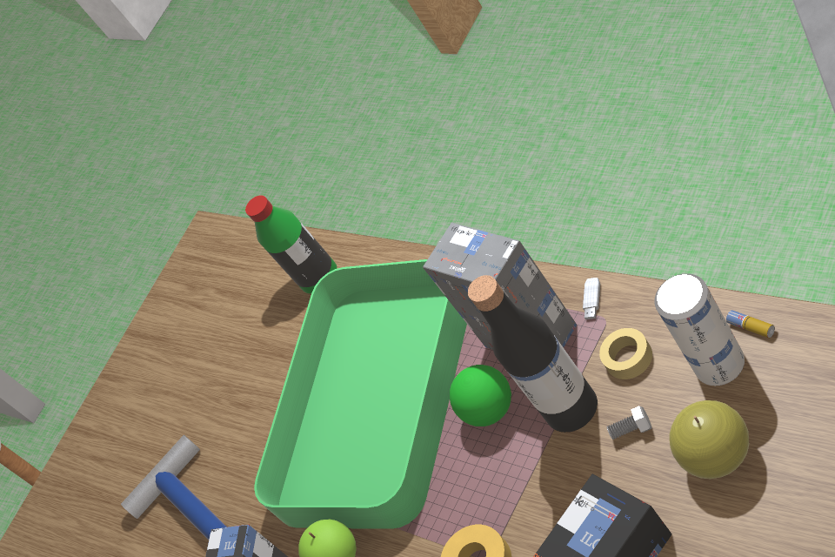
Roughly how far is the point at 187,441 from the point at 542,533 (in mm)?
486

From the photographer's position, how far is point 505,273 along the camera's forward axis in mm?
1461

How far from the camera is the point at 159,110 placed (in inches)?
139.74

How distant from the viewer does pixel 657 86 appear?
2.824 meters

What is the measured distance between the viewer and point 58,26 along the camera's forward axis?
13.136ft

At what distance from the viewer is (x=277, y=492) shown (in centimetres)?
162.7

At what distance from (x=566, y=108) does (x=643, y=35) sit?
0.220 meters

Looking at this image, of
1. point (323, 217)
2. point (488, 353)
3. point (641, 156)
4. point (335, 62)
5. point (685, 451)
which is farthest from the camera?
point (335, 62)

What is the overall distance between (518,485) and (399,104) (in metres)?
1.764

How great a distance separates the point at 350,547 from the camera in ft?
4.958

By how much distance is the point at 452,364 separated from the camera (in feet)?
5.303

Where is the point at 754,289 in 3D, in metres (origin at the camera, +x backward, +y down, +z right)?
(-2.449, 0.019, 0.577)

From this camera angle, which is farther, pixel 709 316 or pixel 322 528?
pixel 322 528

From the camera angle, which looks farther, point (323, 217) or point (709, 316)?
point (323, 217)

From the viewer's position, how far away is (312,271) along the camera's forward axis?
176.8cm

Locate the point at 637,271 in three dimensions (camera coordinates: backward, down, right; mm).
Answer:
(-2584, -12, 398)

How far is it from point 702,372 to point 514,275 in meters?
0.213
